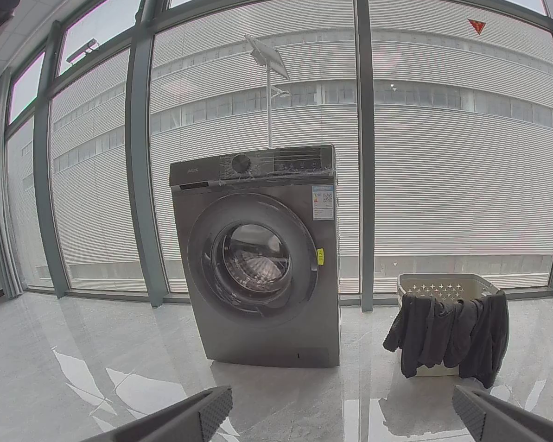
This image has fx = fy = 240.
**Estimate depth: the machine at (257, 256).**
around 35.1 inches

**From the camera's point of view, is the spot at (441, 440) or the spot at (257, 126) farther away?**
the spot at (257, 126)

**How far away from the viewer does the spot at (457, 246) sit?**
around 47.3 inches

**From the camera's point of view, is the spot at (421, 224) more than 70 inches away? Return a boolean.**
false

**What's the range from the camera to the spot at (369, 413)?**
around 22.3 inches

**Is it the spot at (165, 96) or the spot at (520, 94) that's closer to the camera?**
the spot at (520, 94)

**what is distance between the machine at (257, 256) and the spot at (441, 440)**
around 34.0 inches

